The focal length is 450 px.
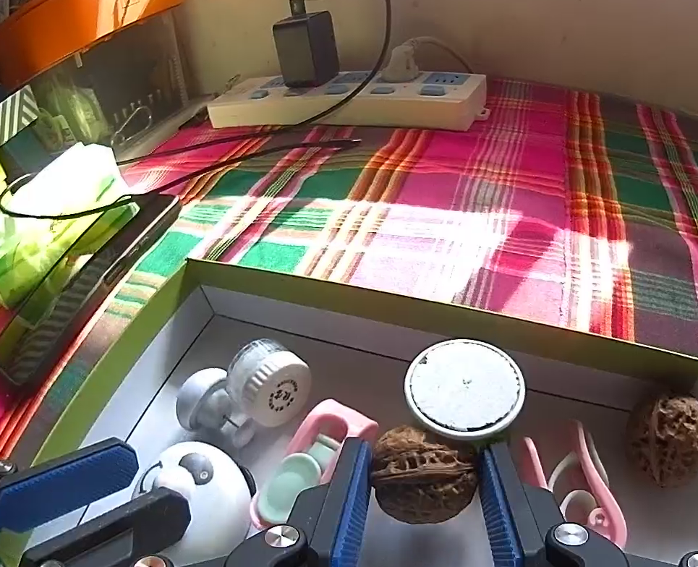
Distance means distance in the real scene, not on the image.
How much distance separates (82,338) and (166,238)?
8.3 cm

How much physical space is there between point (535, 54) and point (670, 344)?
32.9 centimetres

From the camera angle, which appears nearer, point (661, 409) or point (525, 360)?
point (661, 409)

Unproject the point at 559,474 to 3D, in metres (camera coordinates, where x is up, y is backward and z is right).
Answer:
(-0.055, -0.110, 0.060)

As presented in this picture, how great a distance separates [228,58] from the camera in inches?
19.24

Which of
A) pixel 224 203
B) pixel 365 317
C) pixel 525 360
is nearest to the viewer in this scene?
pixel 525 360

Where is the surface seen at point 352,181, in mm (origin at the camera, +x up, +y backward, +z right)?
(64, -273, 1)

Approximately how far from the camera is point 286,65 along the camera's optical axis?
359 mm

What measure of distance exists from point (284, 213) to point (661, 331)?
0.208 m

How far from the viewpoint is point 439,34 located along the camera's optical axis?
0.386 meters

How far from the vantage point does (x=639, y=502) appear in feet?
0.347

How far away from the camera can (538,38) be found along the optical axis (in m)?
0.348

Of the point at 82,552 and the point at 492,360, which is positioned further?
the point at 492,360

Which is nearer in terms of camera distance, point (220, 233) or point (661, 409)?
point (661, 409)

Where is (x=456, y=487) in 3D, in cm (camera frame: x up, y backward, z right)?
(-5.1, -10.2, 2.6)

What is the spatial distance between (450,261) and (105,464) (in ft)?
0.545

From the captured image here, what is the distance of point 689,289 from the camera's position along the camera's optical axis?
167mm

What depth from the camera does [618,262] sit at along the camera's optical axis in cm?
18.6

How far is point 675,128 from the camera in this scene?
0.296 meters

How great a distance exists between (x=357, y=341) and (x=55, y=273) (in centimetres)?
24.6

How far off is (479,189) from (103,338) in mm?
225

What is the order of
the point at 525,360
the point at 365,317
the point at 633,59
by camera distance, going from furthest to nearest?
the point at 633,59
the point at 365,317
the point at 525,360

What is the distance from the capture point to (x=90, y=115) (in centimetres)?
39.5
